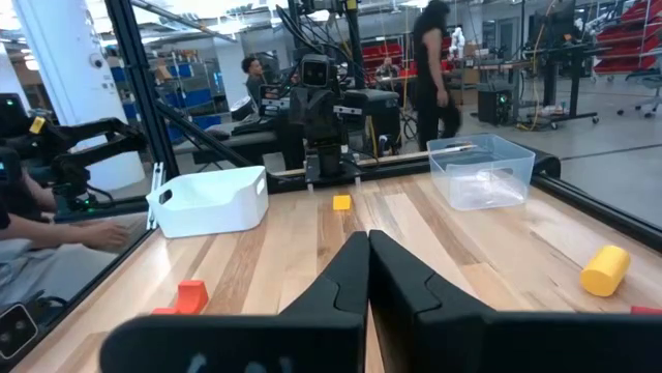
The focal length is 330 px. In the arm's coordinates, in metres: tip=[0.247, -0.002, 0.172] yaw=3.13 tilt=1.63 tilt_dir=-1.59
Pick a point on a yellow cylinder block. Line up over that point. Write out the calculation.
Yellow cylinder block: at (603, 274)
Where the gripper would land: below the picture
Offset right in the picture ~ 0.236 m
Offset up in the picture ~ 0.190 m
Picture right, in the arm's axes = (cos(yaw), sin(yaw)) = (cos(3.13), sin(3.13)) = (-1.000, 0.012)
Picture up, in the arm's axes = (-sin(yaw), cos(yaw)) = (-0.012, -1.000)
Move = offset right * picture right + offset up * picture up = 0.236 * (-1.000, 0.012) + 0.190 * (-0.012, -1.000) = (-0.238, -0.187) m
Target = tip + move = (0.247, -0.002) + (-0.238, -0.187) = (0.009, -0.189) m
Distance to move = sqrt((-0.238)**2 + (-0.187)**2) = 0.303 m
Lined up to begin with (within 0.02 m)? 0.303 >= 0.02, so no
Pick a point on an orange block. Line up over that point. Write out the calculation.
Orange block: at (191, 291)
Where the gripper would land: below the picture
Offset right in the picture ~ -0.204 m
Offset up in the picture ~ 0.242 m
Picture right, in the arm's axes = (cos(yaw), sin(yaw)) = (cos(3.13), sin(3.13)) = (-1.000, 0.012)
Picture up, in the arm's axes = (-sin(yaw), cos(yaw)) = (-0.012, -1.000)
Move = offset right * picture right + offset up * picture up = -0.204 * (-1.000, 0.012) + 0.242 * (-0.012, -1.000) = (0.201, -0.244) m
Target = tip + move = (0.247, -0.002) + (0.201, -0.244) = (0.448, -0.246) m
Distance to move = sqrt(0.201**2 + (-0.244)**2) = 0.316 m
Lined up to begin with (within 0.02 m)? 0.316 >= 0.02, so no
